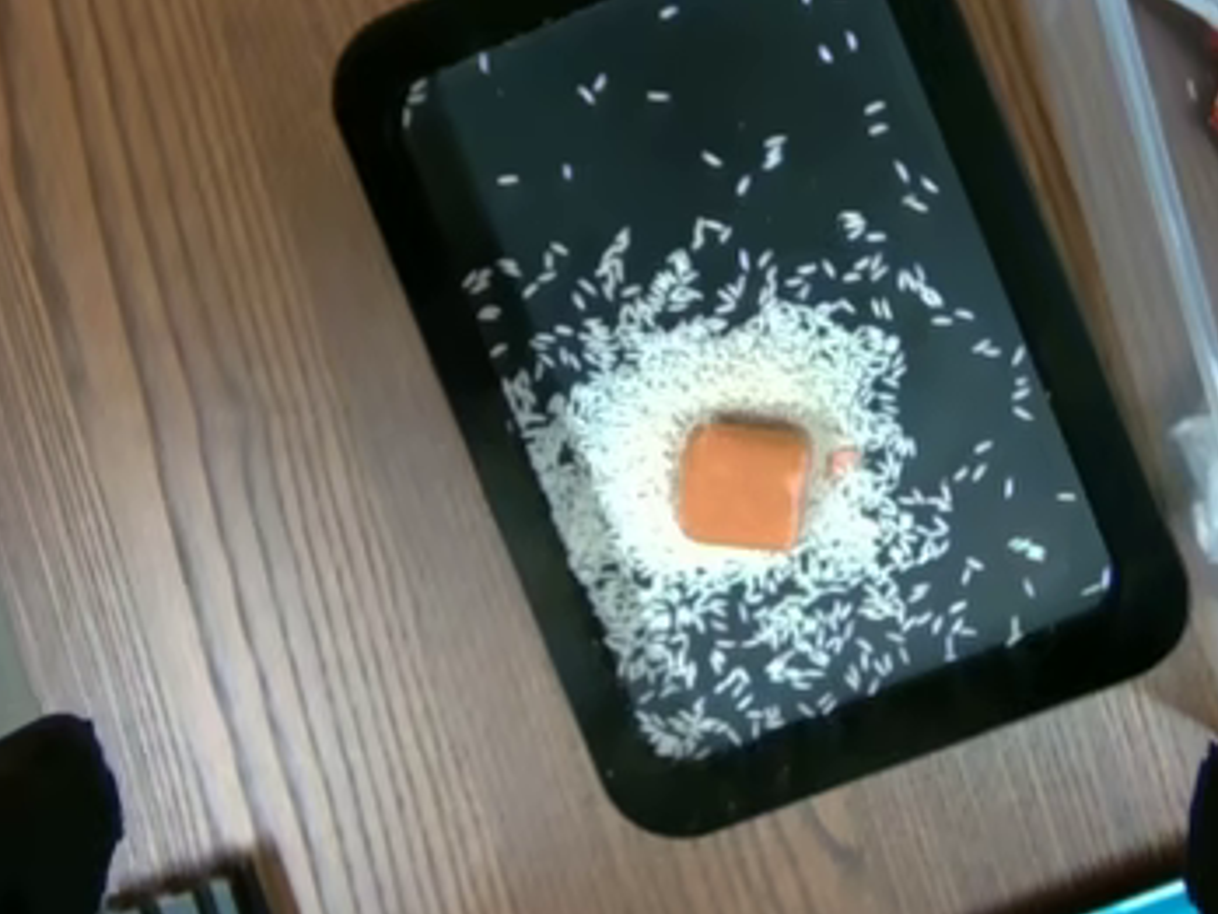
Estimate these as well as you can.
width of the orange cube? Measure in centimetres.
3.9
